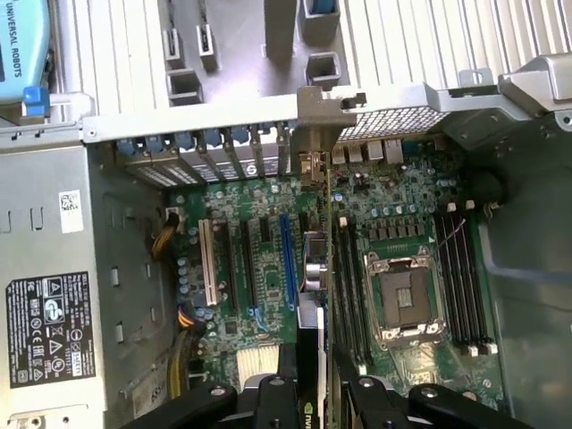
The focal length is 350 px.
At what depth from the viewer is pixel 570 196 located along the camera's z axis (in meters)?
0.249

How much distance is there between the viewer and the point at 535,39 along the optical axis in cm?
43.2

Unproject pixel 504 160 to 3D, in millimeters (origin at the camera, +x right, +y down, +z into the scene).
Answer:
(205, -54, 325)

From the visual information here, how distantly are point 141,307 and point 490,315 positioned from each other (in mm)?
345

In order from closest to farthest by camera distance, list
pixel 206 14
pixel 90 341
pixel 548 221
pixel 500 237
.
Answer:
pixel 90 341 < pixel 548 221 < pixel 500 237 < pixel 206 14

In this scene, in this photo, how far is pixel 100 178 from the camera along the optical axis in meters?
0.237

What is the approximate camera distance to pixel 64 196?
0.219 meters

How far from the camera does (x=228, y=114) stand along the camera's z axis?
0.735ft

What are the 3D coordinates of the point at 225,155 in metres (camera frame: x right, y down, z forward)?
(-0.047, -0.050, 0.277)

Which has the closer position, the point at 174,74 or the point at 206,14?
the point at 174,74

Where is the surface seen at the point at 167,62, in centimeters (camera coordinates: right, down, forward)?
(-12.8, -17.0, 37.9)

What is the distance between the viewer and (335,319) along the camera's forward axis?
36.0 cm

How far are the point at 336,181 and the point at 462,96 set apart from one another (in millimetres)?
152

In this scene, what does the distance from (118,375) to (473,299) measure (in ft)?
1.110

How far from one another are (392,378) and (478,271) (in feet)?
0.474

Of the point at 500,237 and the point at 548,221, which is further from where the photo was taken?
the point at 500,237

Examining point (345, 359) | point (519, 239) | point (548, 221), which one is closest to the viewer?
point (345, 359)

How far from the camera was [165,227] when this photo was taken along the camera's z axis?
0.302m

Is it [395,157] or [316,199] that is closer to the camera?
[395,157]

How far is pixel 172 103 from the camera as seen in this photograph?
370 millimetres

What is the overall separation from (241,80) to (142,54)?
123 millimetres

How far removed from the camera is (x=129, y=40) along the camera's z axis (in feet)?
1.346

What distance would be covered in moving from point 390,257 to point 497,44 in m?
0.304
